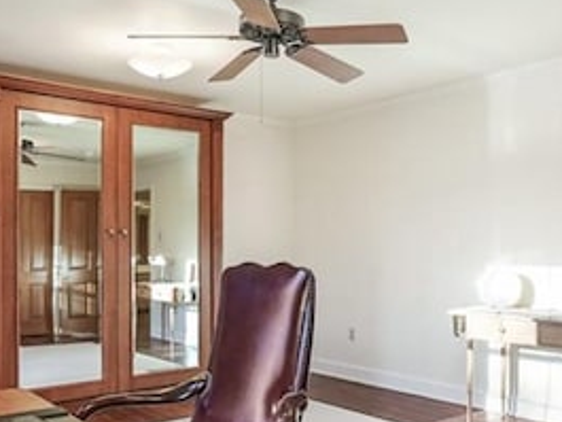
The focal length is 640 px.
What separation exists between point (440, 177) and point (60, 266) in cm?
295

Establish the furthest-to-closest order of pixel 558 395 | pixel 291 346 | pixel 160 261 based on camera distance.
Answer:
pixel 160 261 > pixel 558 395 > pixel 291 346

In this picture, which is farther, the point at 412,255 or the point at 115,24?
the point at 412,255

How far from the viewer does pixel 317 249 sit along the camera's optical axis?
6256 mm

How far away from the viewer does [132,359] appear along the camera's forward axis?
16.3 feet

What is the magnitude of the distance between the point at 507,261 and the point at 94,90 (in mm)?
3277

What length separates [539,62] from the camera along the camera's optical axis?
4.35m

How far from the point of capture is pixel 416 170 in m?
5.25

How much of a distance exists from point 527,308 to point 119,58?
3.29 meters

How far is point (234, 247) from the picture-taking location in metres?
6.13

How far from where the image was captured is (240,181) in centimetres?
622

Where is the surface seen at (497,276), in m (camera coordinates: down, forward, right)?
(0.48, 4.43, 1.56)

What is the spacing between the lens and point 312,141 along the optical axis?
6.34 metres

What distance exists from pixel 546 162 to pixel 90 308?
136 inches

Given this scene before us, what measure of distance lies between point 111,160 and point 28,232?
0.81 meters

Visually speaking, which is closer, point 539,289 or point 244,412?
point 244,412

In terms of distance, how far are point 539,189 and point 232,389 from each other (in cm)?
312

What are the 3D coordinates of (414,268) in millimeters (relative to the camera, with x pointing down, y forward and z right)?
(488, 5244, 1133)

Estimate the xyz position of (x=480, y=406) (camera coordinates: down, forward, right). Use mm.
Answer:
(1468, 4583, 1504)

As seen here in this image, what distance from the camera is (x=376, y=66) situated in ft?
14.9

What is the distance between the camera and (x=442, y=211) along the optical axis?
502cm

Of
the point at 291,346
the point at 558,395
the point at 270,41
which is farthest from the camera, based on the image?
the point at 558,395
